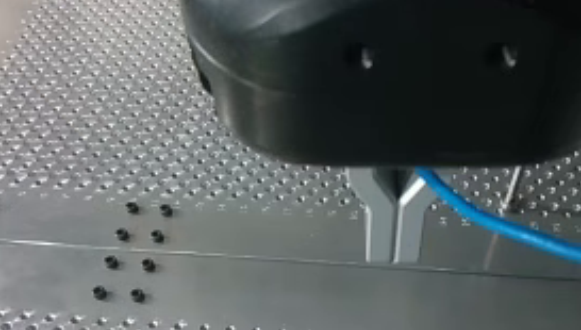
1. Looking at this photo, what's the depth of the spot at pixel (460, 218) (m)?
About 0.565 m from the camera.
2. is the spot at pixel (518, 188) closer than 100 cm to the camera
Yes
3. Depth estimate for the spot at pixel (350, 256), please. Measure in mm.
I'd estimate 542 mm.
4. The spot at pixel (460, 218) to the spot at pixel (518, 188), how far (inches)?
roughly 2.2 in
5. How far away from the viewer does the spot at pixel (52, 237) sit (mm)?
Somewhere near 571 mm.
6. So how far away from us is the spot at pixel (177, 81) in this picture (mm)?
Approximately 717 mm.
